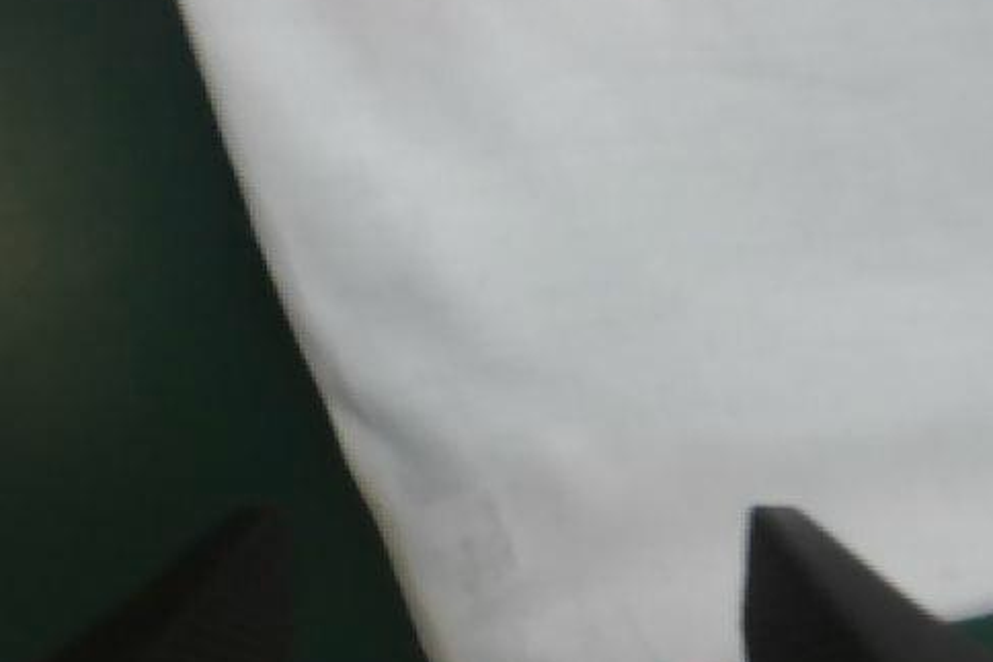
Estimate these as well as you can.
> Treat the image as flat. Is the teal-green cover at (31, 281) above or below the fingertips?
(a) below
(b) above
b
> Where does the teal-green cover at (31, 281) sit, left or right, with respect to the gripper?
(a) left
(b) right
a
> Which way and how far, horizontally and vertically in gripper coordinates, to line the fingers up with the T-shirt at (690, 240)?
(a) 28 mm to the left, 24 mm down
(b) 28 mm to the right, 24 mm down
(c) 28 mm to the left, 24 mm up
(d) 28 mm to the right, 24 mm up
d
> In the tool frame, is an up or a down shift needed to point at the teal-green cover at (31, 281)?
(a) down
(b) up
b
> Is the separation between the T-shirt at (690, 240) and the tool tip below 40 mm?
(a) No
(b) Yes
a
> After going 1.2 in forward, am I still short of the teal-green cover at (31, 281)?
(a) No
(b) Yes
b
